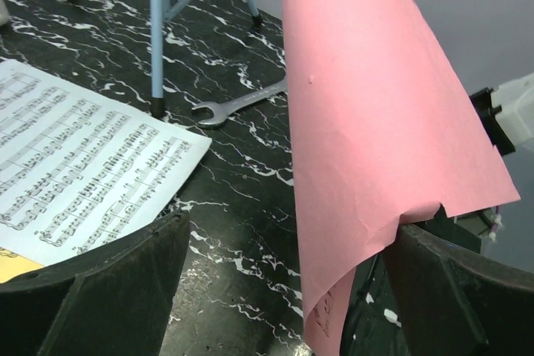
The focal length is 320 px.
tool tip to the pink sheet seen at (395, 156), distance please
a: 0.057 metres
b: 0.102 metres
c: 0.182 metres
a
is the silver wrench seen at (223, 109) left of the jaws
a: Yes
b: No
a
Please say distance from gripper finger tip until the leg seen at (157, 104).
a: 0.181 metres
b: 0.097 metres
c: 0.339 metres
d: 0.635 metres
c
Along the gripper's pointing direction, how far is the fingertip plane from the silver wrench seen at (223, 109)?
a: 0.295 metres
b: 0.591 metres
a
